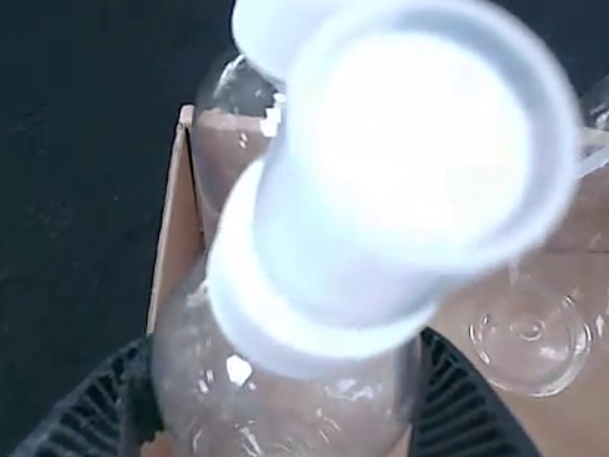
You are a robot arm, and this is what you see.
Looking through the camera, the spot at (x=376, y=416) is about 0.10m away.
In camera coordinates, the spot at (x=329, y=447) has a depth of 0.10m.
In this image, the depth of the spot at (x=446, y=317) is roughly 0.20m.
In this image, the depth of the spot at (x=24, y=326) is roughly 0.19m.
